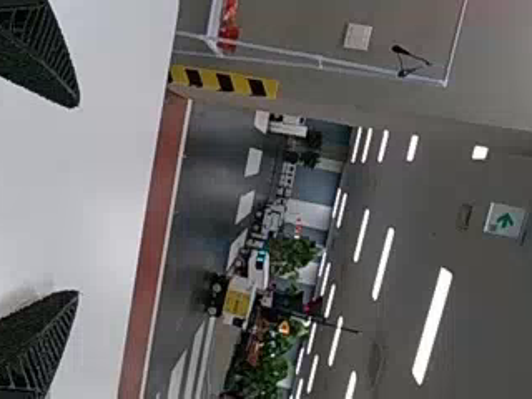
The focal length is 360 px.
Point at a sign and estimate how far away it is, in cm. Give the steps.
Position in the image: (506, 221)
Opposite edges: (502, 234), (508, 207)
Apparent size = √((508 - 502)² + (234 - 207)²) = 28 px
Real size ≈ 20.5 cm
Depth = focal length · real size / apparent size = 360 · 20.5 / 28 = 263.6 cm
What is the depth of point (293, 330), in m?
12.406
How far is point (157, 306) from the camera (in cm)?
345.0
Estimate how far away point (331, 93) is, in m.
1.939
